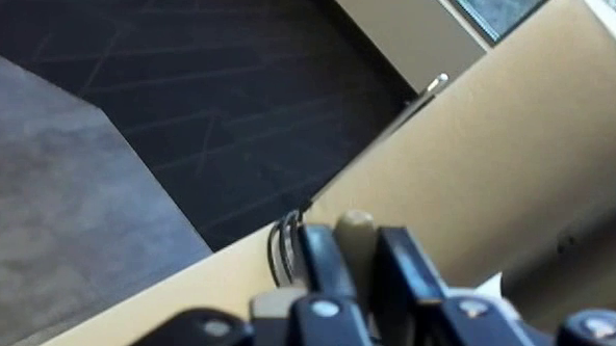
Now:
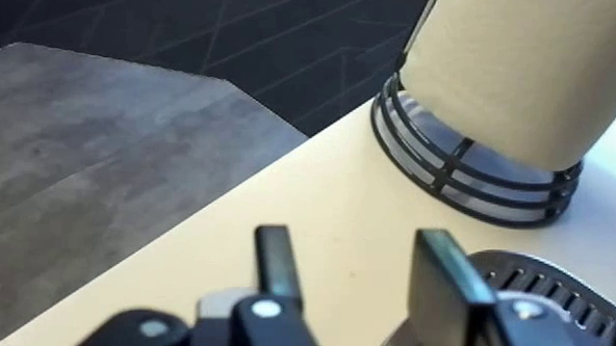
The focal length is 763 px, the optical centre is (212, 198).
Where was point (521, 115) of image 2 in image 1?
hidden
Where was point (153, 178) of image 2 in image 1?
[8, 185]
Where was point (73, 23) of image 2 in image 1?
out of view
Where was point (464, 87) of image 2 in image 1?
hidden
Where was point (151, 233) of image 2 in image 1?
out of view
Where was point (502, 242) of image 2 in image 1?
out of view
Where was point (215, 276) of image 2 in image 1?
out of view
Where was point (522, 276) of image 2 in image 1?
out of view
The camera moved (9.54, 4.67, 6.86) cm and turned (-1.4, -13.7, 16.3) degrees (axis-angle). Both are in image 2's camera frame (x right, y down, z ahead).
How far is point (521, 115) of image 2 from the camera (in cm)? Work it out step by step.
Same point in image 1: hidden, so can't triangulate
Depth by eye ≈ 50.4 cm
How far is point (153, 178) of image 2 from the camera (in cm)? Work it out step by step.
Same point in image 1: (8, 185)
Lens distortion: small
Corrected for the turn = (8, 185) rotated by (1.4, 13.7, -16.3) degrees = (195, 198)
Shift in x = 195 - 153 = 42 px
Pixels from centre = 195 - 212 = -17 px
Depth = (focal length × move right - pixels from centre × move ahead) / shift = (763 × 9.54 - (-17) × 6.86) / 42 = (7279.02 - (-116.62)) / 42 = 7395.64 / 42 = 176.1 cm
